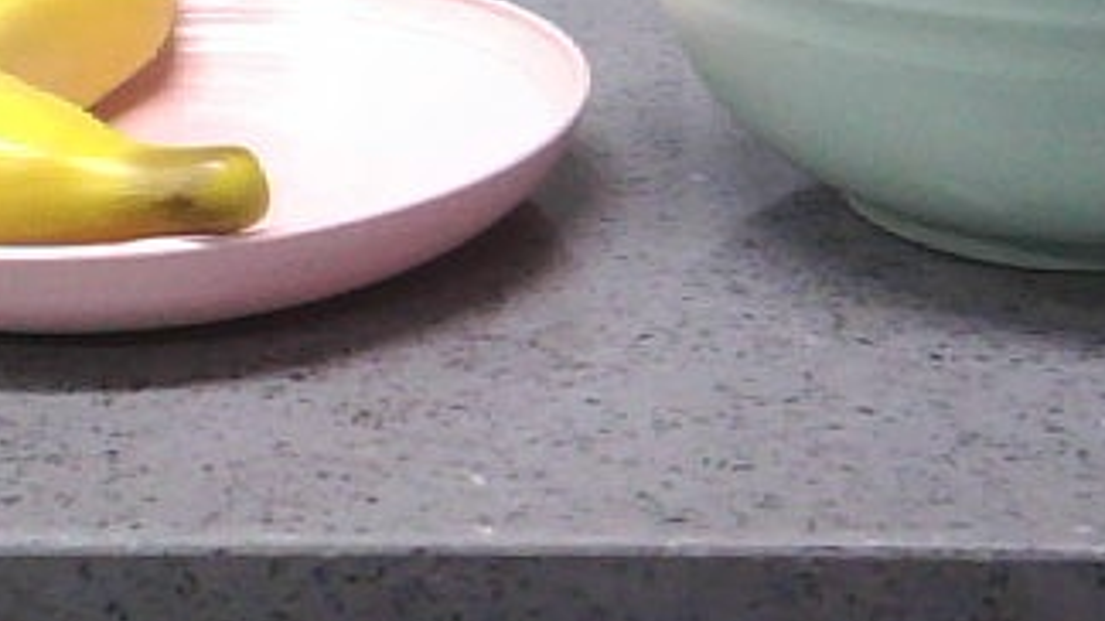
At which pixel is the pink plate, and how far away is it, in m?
(393, 107), 0.429 m
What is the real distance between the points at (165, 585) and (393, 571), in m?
0.035
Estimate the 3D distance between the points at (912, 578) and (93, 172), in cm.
14.8
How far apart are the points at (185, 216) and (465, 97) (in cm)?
15.3
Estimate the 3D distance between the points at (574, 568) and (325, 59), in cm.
23.0
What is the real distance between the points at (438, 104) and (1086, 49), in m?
0.188
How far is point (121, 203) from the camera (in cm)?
28.0
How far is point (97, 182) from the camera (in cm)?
28.1
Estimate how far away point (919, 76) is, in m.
0.287
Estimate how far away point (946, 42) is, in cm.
28.1
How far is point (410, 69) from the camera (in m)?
0.438
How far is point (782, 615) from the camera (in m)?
0.255
